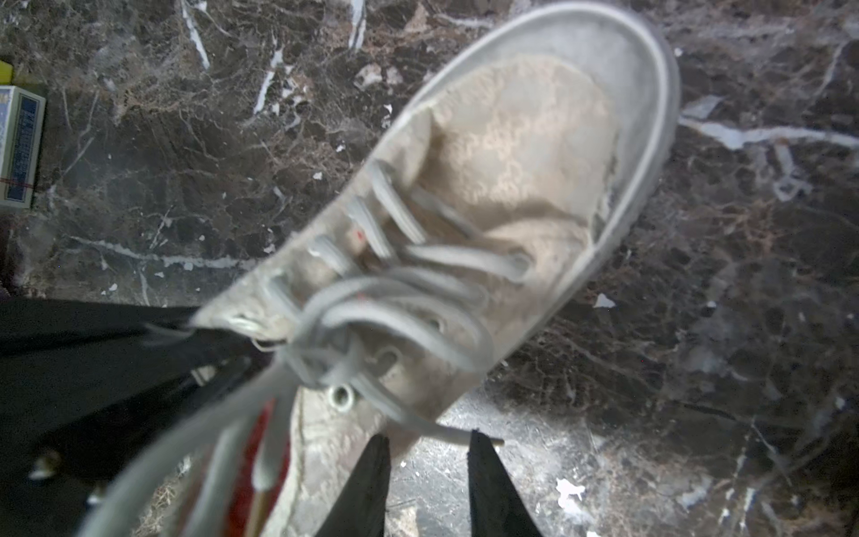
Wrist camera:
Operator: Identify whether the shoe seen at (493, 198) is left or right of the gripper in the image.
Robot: right
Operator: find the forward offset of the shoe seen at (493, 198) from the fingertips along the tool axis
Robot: 3.8 cm
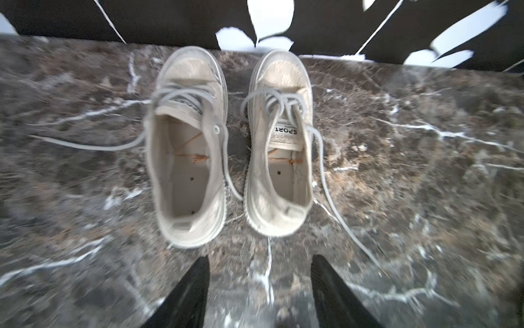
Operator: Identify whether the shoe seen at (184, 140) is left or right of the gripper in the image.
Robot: left
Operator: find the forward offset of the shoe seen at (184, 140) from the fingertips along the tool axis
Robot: 16.7 cm
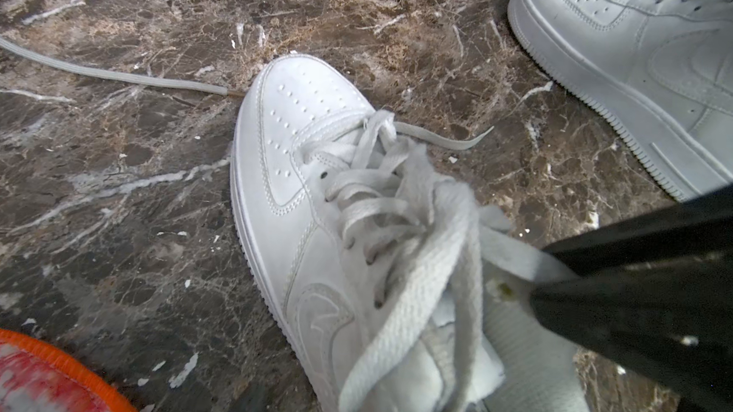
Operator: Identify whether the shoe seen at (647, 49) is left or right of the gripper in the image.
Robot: right
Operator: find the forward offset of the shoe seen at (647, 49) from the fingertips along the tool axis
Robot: 21.8 cm
